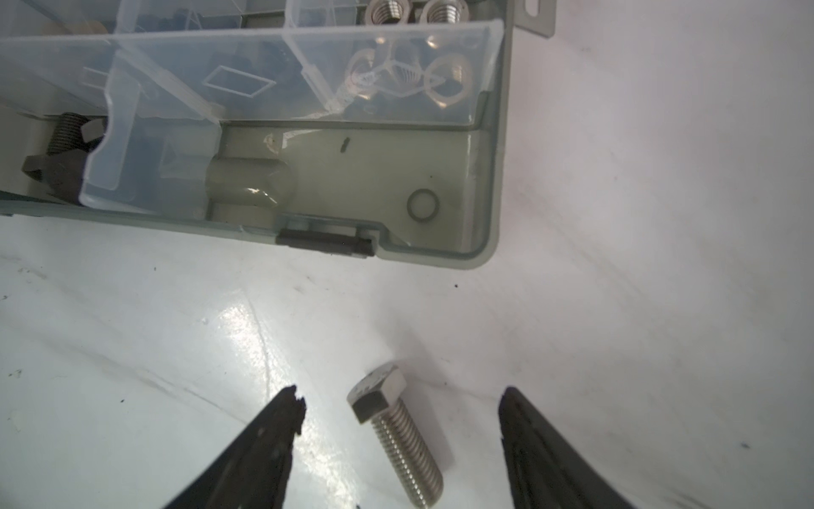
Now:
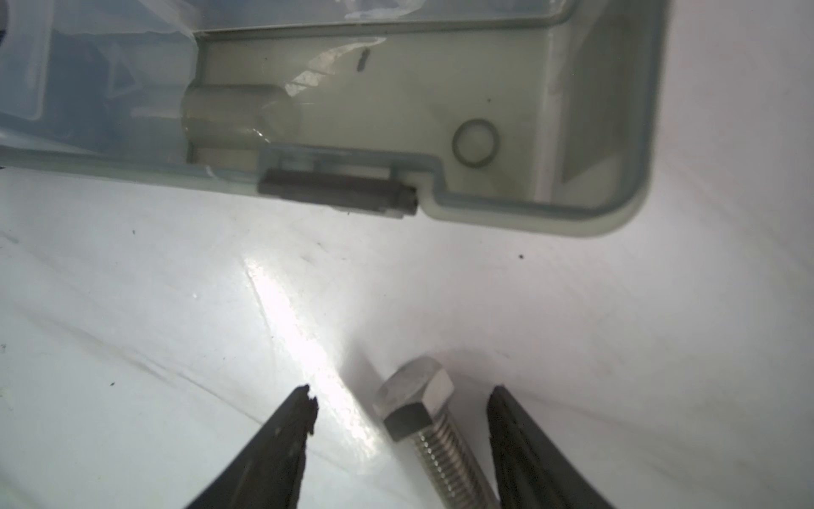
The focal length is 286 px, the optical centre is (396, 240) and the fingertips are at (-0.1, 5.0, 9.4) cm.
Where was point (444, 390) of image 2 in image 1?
[399, 385]
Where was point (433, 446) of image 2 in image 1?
[390, 425]
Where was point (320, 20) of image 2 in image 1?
[313, 118]
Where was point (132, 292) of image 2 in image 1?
[149, 319]
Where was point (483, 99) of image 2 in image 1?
[427, 175]
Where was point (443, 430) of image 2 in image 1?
[399, 414]
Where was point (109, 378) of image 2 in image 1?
[119, 395]
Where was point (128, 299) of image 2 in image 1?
[145, 325]
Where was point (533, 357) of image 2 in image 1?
[467, 361]
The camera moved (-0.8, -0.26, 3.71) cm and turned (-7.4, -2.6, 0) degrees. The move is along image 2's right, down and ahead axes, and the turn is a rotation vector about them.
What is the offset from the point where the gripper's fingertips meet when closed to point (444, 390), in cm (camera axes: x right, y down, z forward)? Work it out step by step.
In image 1: (399, 385)
Lens distortion: small
With the camera's turn undone = (399, 385) rotated by (7.4, 2.6, 0) degrees = (411, 341)
Shift in y = 341 − 390 = -49 px
Pixels from centre = 341 − 240 = 101 px
Depth = (focal length × move down − pixels from centre × move ahead) / shift = (286 × (-0.26) − 101 × 3.71) / (-49) = (-74.36 − 374.71) / (-49) = -449.07 / (-49) = 9.2 cm
Right of the camera ≈ 1.6 cm
Down from the camera ≈ 4.5 cm
Offset = (right, down, depth) − fingertips = (1.6, 4.5, 9.2) − (-0.1, 5.0, 9.4) = (1.7, -0.5, -0.2) cm
Would closing now pinch that exact spot? yes
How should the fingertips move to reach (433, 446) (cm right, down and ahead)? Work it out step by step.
In image 1: (390, 425)
Lens distortion: small
With the camera's turn undone = (390, 425) rotated by (7.4, 2.6, 0) degrees = (403, 376)
Shift in y = 376 − 446 = -70 px
Pixels from centre = 376 − 240 = 136 px
Depth = (focal length × move down − pixels from centre × move ahead) / shift = (286 × (-0.26) − 136 × 3.71) / (-70) = (-74.36 − 504.56) / (-70) = -578.92 / (-70) = 8.3 cm
Right of the camera ≈ 1.1 cm
Down from the camera ≈ 5.6 cm
Offset = (right, down, depth) − fingertips = (1.1, 5.6, 8.3) − (-0.1, 5.0, 9.4) = (1.2, 0.6, -1.1) cm
Would closing now pinch that exact spot? yes
